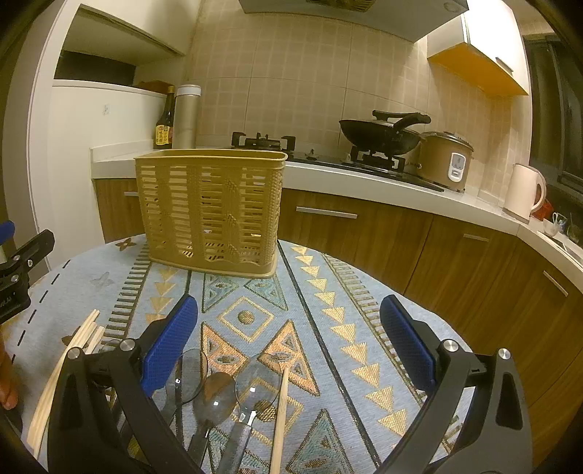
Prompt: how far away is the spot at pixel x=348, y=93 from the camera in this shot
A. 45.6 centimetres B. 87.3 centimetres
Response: B

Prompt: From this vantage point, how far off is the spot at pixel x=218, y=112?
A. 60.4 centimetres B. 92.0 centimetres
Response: B

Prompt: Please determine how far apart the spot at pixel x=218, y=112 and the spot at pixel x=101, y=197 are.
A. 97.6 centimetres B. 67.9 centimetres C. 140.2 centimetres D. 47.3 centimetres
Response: B

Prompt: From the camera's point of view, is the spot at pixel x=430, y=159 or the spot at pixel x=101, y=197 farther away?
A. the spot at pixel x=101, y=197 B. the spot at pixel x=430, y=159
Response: B

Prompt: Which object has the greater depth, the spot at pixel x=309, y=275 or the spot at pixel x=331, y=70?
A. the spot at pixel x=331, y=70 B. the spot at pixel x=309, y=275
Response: A

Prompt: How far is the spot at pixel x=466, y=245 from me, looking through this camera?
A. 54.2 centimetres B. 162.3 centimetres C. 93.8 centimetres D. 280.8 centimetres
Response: A

